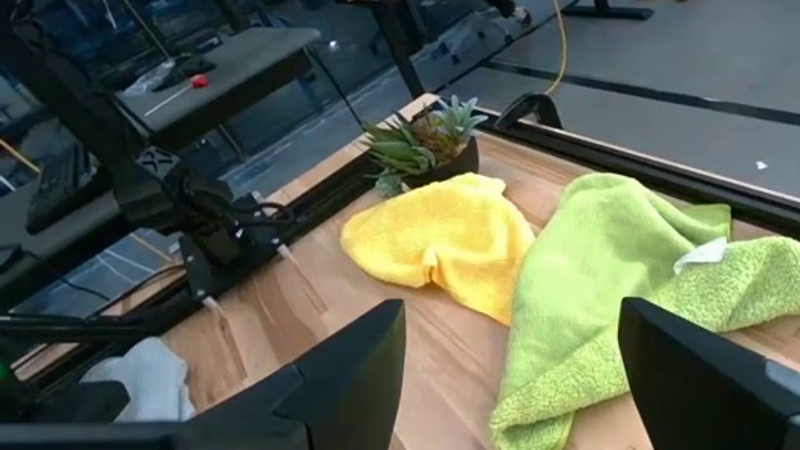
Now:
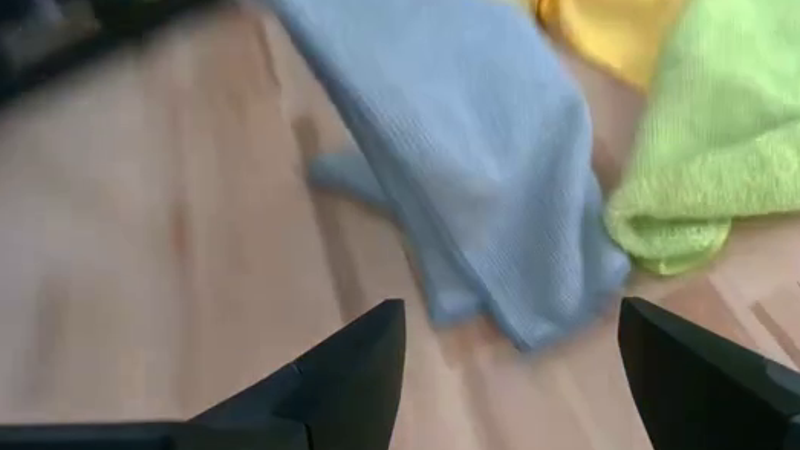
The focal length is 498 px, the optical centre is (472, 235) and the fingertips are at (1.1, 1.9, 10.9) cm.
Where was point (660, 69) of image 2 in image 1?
[513, 311]
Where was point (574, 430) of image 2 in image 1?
out of view
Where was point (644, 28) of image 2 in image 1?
[501, 283]
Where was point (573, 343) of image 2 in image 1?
out of view
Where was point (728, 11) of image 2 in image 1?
[548, 264]
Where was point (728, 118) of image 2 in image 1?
[560, 338]
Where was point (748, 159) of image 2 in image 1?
[571, 368]
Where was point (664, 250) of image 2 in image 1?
[530, 448]
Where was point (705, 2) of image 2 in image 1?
[534, 260]
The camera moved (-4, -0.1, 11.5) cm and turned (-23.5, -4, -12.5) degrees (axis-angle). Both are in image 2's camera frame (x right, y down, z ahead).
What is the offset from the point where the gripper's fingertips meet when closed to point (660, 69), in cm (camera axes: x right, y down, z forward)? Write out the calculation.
Same point in image 1: (513, 311)
Lens distortion: small
With the camera's turn undone = (513, 311) rotated by (23.5, 4, 12.5) degrees = (555, 116)
Parallax in x = 555 − 660 = -105 px
Pixels from centre = 555 − 472 = 83 px
Depth = (focal length × move right − pixels from centre × move ahead) / parallax = (498 × (-4) − 83 × 11.5) / (-105) = (-1992 − 954.5) / (-105) = -2946.5 / (-105) = 28.1 cm
Right of the camera = (x − centre x) × depth / focal length = (660 − 472) × 28.1 / 498 = 10.6 cm
Down from the camera = (y − centre y) × depth / focal length = (69 − 235) × 28.1 / 498 = -9.4 cm
Offset = (right, down, depth) − fingertips = (10.6, -9.4, 28.1) − (1.1, 1.9, 10.9) = (9.5, -11.3, 17.2) cm
Between the fingers? no
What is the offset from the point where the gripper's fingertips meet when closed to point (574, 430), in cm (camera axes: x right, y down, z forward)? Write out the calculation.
Same point in image 1: out of view, so can't triangulate
Depth by eye ≈ 20.8 cm
Right of the camera = (x − centre x) × depth / focal length = (574 − 472) × 20.8 / 498 = 4.3 cm
Down from the camera = (y − centre y) × depth / focal length = (430 − 235) × 20.8 / 498 = 8.1 cm
Offset = (right, down, depth) − fingertips = (4.3, 8.1, 20.8) − (1.1, 1.9, 10.9) = (3.2, 6.2, 9.9) cm
Between the fingers? no
